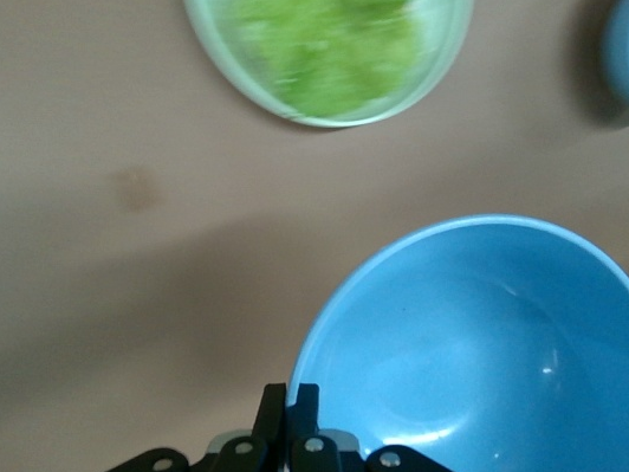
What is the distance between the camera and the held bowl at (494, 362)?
approximately 7.5 in

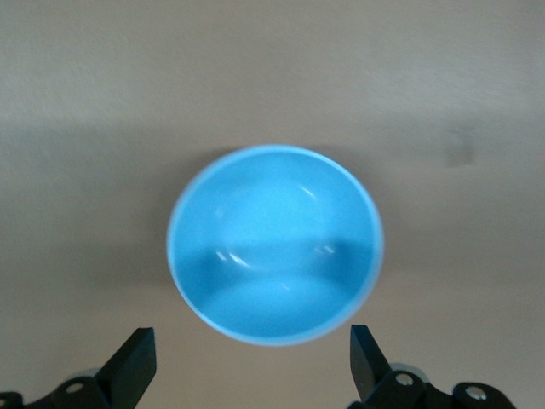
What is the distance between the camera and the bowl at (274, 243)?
approximately 10.4 in

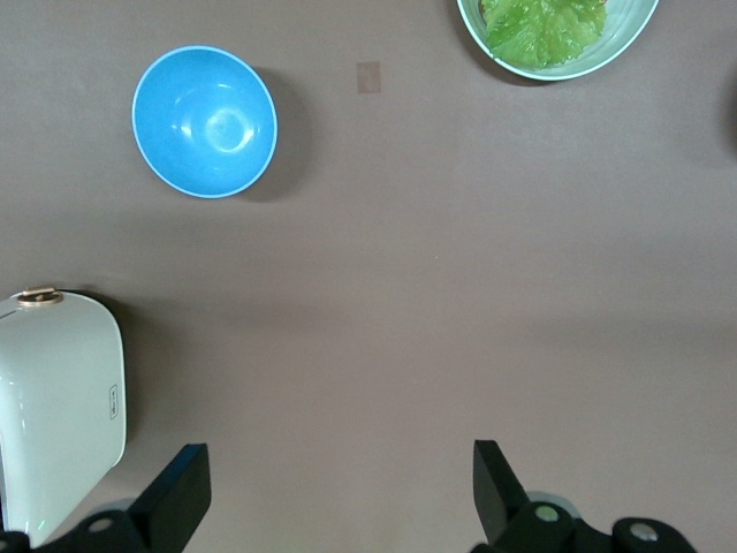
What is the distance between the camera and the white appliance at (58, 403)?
approximately 16.3 in

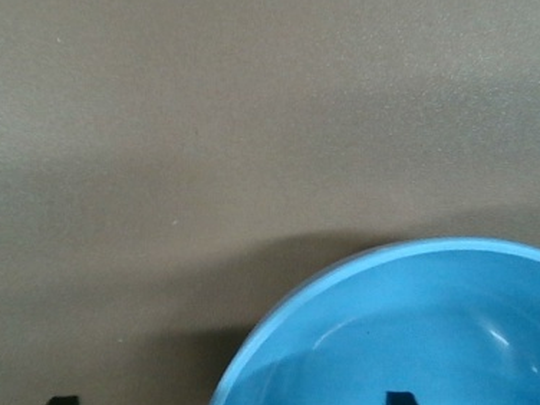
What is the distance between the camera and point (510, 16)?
approximately 7.5 in

